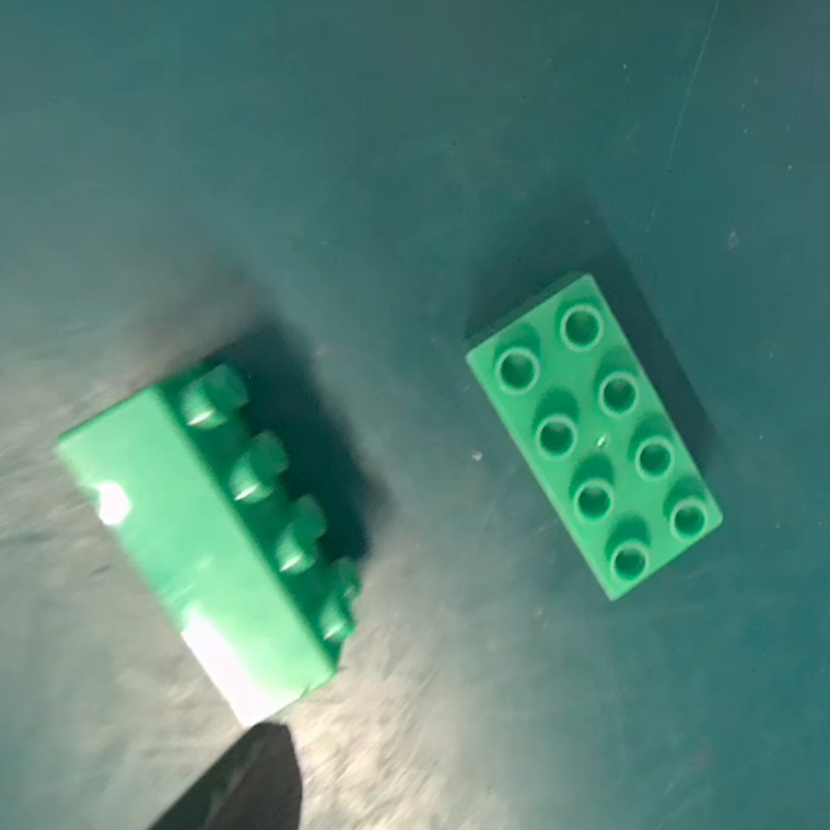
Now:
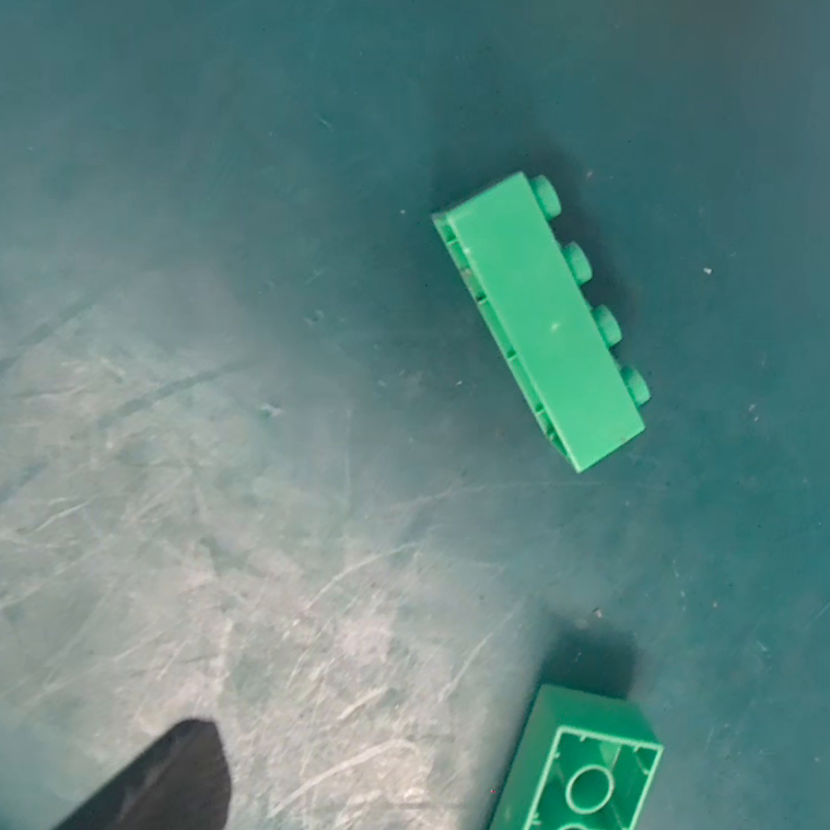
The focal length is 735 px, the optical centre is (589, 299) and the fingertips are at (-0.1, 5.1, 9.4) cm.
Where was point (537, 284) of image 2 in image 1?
[178, 513]
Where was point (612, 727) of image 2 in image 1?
out of view
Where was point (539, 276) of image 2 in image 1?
[179, 502]
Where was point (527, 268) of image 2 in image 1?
[163, 494]
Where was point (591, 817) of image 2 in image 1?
out of view
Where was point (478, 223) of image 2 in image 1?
[89, 449]
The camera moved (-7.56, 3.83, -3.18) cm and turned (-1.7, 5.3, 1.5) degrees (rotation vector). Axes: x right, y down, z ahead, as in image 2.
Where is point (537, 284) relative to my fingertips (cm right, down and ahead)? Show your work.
Same point in image 1: (178, 513)
Lens distortion: small
Corrected for the turn = (178, 513) rotated by (1.7, -5.3, -1.5) degrees = (94, 513)
Disparity in x = 94 − 537 = -443 px
Pixels from centre = 94 − 589 = -495 px
Depth = (focal length × move right − pixels from centre × move ahead) ÷ disparity = (735 × (-7.56) − (-495) × (-3.18)) ÷ (-443) = (-5556.6 − 1574.1) ÷ (-443) = -7130.7 ÷ (-443) = 16.1 cm
Right of the camera = (x − centre x) × depth ÷ focal length = (537 − 589) × 16.1 ÷ 735 = -1.1 cm
Down from the camera = (y − centre y) × depth ÷ focal length = (284 − 299) × 16.1 ÷ 735 = -0.3 cm
From the fingertips = (right, down, depth) − fingertips = (-1.1, -0.3, 16.1) − (-0.1, 5.1, 9.4) = (-1.0, -5.4, 6.7) cm
If I closed now, would that point be between the fingertips? no
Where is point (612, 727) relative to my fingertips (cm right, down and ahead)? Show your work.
Same point in image 1: out of view, so can't triangulate
Depth by eye ≈ 19.5 cm
Right of the camera ≈ 0.6 cm
Down from the camera ≈ 10.6 cm
From the fingertips = (right, down, depth) − fingertips = (0.6, 10.6, 19.5) − (-0.1, 5.1, 9.4) = (0.7, 5.5, 10.1) cm
If I closed now, would that point be between the fingertips? no
